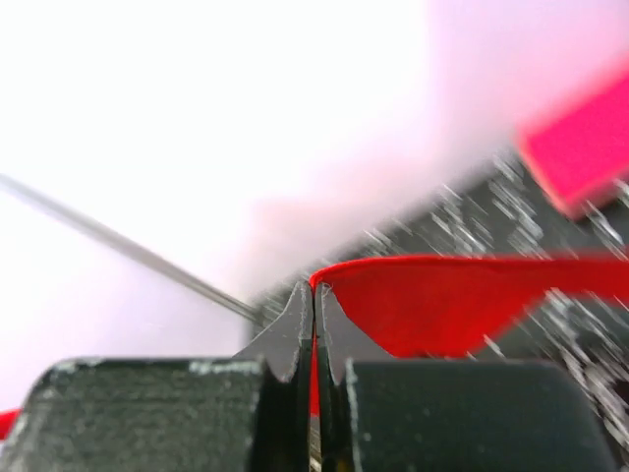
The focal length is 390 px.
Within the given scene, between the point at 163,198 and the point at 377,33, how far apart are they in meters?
0.630

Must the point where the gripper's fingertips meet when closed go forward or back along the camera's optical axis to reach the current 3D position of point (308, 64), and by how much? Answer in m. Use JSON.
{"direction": "forward", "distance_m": 0.562}

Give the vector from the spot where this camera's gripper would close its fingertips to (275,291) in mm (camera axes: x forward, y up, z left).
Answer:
(1091, -145, 136)

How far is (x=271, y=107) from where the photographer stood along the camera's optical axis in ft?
2.547

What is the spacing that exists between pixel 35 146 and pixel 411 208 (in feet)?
2.921

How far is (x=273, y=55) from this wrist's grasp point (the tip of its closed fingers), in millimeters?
662

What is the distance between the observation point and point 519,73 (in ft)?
2.320

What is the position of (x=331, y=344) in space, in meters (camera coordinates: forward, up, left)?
(0.087, -0.023, -0.003)

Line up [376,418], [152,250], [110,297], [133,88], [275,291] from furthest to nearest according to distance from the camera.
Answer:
[275,291] → [152,250] → [110,297] → [133,88] → [376,418]

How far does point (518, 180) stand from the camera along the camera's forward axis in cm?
80.7

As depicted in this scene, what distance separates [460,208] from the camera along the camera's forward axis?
0.883m

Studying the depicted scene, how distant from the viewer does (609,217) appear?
0.630 metres

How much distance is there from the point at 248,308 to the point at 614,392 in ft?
3.320

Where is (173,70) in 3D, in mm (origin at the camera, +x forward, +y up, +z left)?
(728, 324, 277)

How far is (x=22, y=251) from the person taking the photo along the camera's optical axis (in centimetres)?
88.1

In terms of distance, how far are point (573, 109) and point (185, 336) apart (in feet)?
3.549

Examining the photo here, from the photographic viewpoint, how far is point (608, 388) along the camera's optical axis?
0.509 metres

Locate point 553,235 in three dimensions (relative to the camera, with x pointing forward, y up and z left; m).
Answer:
(0.684, 0.008, -0.422)

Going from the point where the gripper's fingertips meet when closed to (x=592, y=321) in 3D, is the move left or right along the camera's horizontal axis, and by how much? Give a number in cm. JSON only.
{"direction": "right", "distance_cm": 40.9}

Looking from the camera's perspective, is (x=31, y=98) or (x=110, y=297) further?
(x=110, y=297)

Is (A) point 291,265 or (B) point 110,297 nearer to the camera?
(B) point 110,297

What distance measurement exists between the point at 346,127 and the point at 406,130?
0.126 m

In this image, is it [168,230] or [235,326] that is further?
[235,326]

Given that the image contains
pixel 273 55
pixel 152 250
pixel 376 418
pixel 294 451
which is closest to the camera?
pixel 376 418

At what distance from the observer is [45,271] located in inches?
35.35

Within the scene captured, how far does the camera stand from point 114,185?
0.940 m

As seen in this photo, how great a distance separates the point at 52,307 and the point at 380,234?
2.666ft
